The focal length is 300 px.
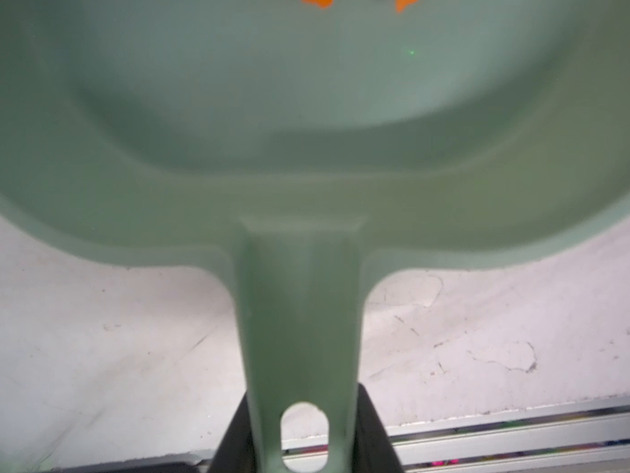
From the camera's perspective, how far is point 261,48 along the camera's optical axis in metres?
0.070

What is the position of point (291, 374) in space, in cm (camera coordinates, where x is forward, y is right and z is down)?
(6.9, -0.5, 2.9)

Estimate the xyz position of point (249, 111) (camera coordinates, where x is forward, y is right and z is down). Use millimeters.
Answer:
(77, -17, -30)

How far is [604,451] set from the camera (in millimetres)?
173

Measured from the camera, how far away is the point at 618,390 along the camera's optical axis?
0.461 feet

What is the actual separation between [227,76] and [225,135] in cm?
1.3

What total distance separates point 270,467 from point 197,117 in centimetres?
7.8

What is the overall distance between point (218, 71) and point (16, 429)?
20.0 cm

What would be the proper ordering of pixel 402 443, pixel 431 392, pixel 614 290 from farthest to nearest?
pixel 402 443 → pixel 431 392 → pixel 614 290

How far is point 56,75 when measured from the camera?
69mm

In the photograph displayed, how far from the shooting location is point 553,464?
0.179 meters

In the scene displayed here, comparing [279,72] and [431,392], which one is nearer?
[279,72]

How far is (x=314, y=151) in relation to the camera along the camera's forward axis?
7.9 centimetres

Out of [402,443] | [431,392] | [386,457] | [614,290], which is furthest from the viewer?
[402,443]

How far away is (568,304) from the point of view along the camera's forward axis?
0.115 meters

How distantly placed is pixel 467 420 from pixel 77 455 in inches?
8.19

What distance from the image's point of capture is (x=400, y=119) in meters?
0.076

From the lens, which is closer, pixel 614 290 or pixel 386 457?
pixel 386 457

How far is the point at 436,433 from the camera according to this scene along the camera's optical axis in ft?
0.535

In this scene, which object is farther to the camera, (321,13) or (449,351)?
(449,351)

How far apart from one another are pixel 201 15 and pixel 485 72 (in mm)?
67

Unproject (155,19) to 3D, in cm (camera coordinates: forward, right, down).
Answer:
(6.8, -3.7, -4.7)
